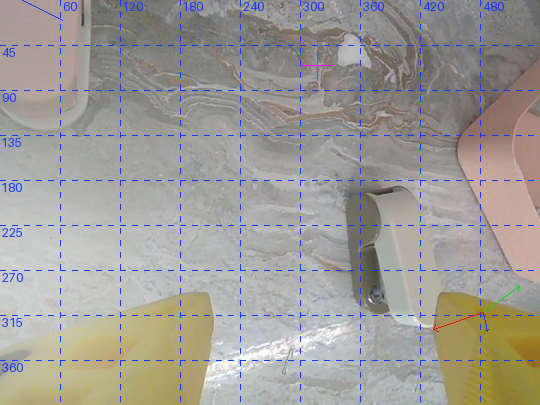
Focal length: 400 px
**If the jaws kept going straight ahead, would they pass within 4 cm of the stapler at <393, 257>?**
No

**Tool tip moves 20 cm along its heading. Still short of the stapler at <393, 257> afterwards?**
No

